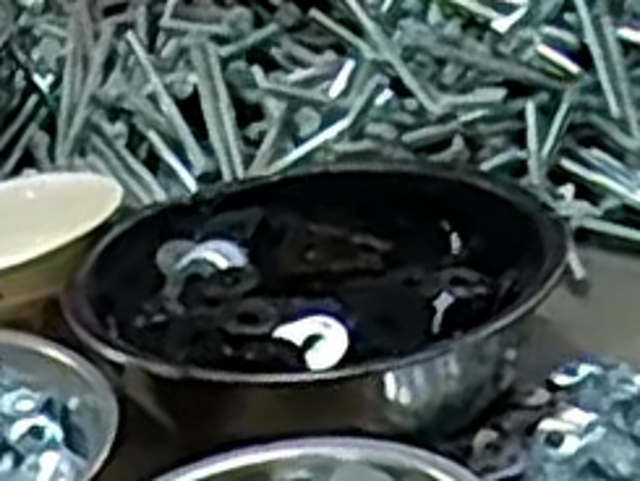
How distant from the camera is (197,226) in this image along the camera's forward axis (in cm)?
86.3

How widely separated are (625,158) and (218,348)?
0.377 meters

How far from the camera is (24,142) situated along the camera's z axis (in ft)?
3.723

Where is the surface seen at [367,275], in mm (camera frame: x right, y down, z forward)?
(23, 17, 779)

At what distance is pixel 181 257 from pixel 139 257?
2.1 centimetres

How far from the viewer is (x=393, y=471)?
0.624 m

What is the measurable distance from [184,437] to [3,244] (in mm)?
193

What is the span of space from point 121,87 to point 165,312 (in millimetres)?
340

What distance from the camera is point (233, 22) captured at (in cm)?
106.8

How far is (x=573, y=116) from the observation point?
40.49 inches

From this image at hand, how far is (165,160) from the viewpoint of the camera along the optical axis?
105.4 cm

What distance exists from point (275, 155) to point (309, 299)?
242 millimetres

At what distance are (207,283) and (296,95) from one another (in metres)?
0.229

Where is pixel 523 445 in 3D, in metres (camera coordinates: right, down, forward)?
(0.093, 0.093, 0.731)

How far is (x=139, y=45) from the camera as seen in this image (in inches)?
42.54

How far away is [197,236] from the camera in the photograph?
0.848 metres

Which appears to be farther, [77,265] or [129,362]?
[77,265]

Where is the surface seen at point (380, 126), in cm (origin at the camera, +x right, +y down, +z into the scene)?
(3.7, -6.9, 98.4)

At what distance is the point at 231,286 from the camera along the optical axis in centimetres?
78.2
